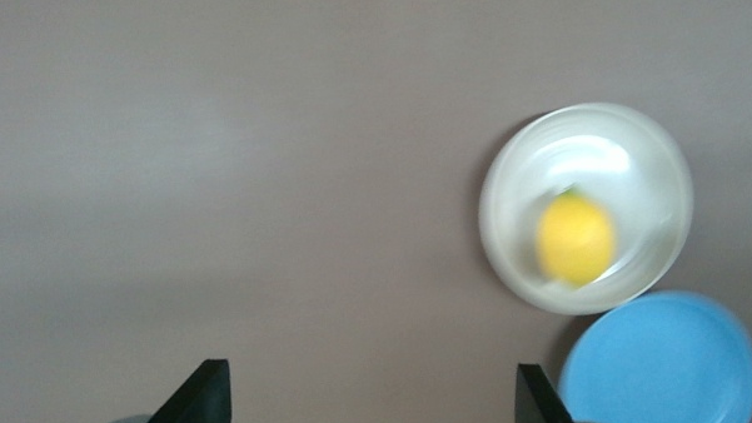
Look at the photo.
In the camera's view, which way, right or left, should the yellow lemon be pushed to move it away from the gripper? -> Right
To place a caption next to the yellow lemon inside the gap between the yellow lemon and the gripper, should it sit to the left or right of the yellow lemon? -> Left
